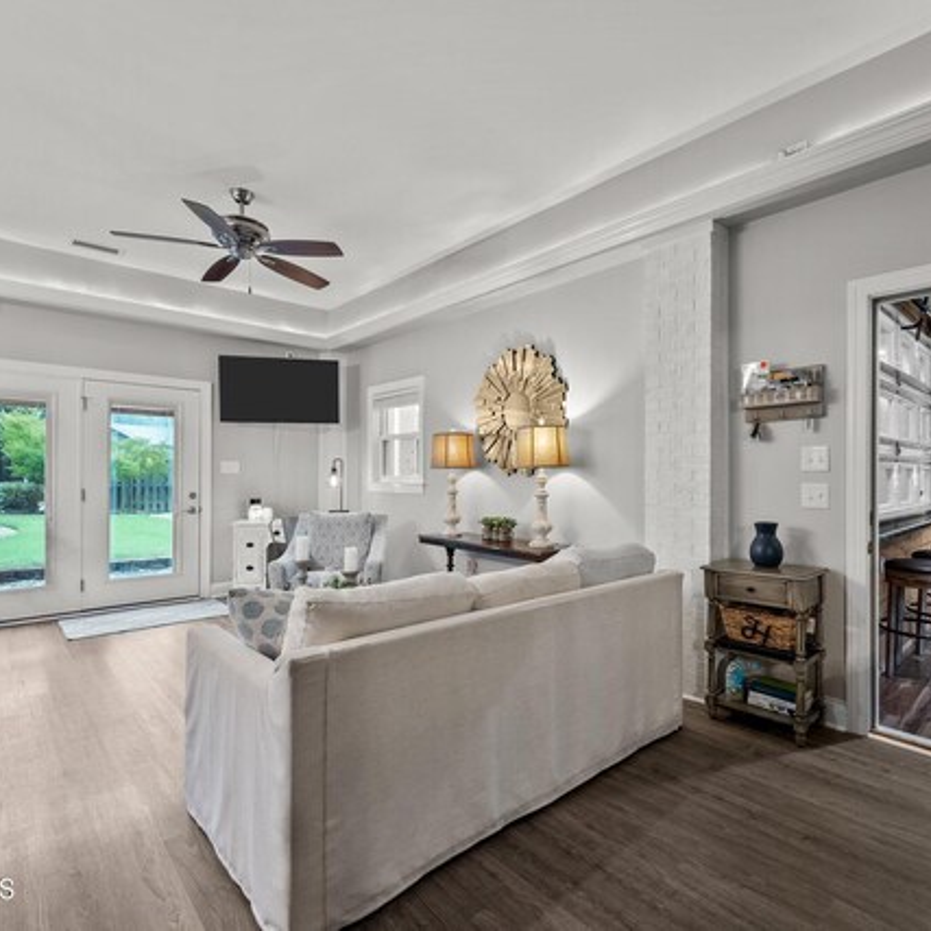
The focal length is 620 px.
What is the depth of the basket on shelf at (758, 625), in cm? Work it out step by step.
Endpoints: (720, 622), (797, 634)
Actual size ≈ 37.0 cm
Size in the image = √((797 - 720)² + (634 - 622)²) = 78 px
Distance = focal length × actual size / size in the image = 620 × 37.0 / 78 = 294.1 cm
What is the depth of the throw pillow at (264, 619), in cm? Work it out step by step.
Endpoints: (268, 588), (268, 658)
Actual size ≈ 22.6 cm
Size in the image = 658 - 588 = 70 px
Distance = focal length × actual size / size in the image = 620 × 22.6 / 70 = 200.2 cm
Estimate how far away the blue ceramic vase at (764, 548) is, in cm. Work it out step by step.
Endpoints: (766, 520), (766, 569)
Actual size ≈ 23.6 cm
Size in the image = 569 - 520 = 49 px
Distance = focal length × actual size / size in the image = 620 × 23.6 / 49 = 298.6 cm
